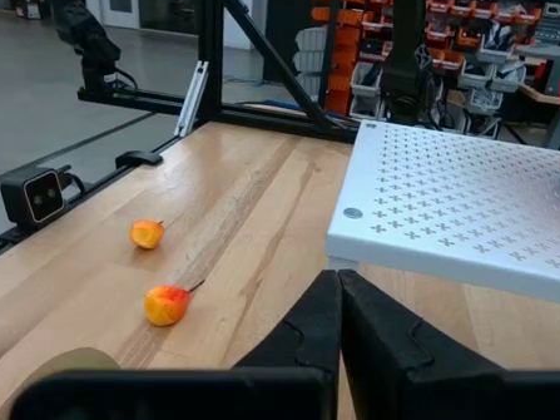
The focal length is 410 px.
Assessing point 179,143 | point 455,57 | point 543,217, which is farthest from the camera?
point 455,57

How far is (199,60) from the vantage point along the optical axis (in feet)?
2.486

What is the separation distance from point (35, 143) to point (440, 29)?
267.2 cm

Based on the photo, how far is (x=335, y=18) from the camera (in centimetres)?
278.8

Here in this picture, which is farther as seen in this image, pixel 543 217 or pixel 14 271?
pixel 14 271

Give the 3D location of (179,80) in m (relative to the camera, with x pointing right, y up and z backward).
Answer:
(-0.906, 1.170, -3.738)

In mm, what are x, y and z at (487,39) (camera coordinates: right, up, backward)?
(1121, 918, -2143)

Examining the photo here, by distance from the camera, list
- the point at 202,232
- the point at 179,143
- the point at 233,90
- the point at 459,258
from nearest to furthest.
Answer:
the point at 459,258
the point at 202,232
the point at 179,143
the point at 233,90

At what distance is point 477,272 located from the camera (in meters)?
0.173

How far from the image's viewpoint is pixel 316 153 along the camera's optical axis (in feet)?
2.257

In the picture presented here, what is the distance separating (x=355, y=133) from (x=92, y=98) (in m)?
0.540

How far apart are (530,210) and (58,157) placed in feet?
9.615

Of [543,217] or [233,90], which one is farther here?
[233,90]

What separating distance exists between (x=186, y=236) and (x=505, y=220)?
0.996ft

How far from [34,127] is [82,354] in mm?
3360

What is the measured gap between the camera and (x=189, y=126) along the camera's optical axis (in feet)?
2.387

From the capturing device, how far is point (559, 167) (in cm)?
30.4

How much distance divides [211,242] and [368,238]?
0.855 ft

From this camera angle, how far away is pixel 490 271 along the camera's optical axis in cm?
17.2

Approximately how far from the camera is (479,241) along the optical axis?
190mm

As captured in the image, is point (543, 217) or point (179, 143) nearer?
point (543, 217)

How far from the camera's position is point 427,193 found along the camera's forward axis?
0.236 meters

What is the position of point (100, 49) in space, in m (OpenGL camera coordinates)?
(-0.346, 0.310, -0.801)
